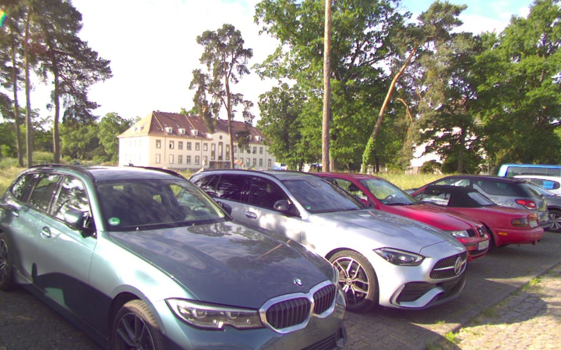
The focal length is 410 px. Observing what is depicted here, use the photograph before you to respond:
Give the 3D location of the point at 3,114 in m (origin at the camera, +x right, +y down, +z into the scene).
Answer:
(-33.26, -6.96, 45.99)

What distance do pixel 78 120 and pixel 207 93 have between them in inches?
803

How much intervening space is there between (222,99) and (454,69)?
1218 inches

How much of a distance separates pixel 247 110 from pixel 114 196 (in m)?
56.3

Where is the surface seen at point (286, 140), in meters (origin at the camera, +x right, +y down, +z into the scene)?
(0.95, -6.38, 79.08)

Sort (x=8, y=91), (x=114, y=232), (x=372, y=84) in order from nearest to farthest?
(x=114, y=232)
(x=8, y=91)
(x=372, y=84)

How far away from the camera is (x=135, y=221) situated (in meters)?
4.47

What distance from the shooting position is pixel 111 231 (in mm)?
5211

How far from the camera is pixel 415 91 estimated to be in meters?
50.7

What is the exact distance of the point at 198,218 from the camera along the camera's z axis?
3990 millimetres

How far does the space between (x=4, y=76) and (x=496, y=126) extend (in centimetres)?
6017

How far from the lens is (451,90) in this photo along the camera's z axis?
5672 cm

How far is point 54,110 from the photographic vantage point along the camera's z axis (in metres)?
41.9

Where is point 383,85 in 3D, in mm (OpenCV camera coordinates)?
(12958, -11146, 55291)

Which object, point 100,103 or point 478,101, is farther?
point 478,101

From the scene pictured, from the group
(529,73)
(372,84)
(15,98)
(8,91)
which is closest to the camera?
(15,98)

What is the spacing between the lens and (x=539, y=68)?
196ft

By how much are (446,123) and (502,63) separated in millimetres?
9145

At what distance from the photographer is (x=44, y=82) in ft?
127

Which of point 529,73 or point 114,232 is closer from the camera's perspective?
point 114,232

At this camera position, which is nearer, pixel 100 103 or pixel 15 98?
pixel 15 98

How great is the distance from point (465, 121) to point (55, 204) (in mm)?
59977

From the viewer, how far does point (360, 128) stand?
51760mm
